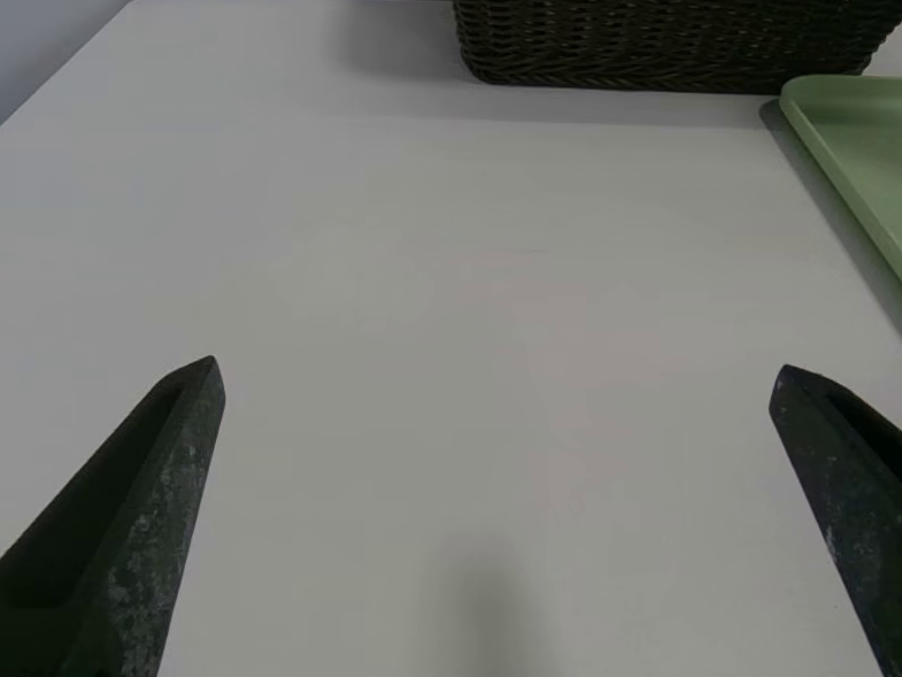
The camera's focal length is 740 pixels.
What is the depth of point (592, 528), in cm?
21.2
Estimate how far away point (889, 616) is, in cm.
9.2
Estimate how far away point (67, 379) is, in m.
0.252
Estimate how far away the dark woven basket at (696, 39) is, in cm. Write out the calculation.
Real span ~ 23.6 cm
Opposite edges: (460, 39), (883, 39)
Apparent span = 883 - 460 = 423 px
Depth = focal length * real span / apparent span = 740 * 23.6 / 423 = 41.3 cm
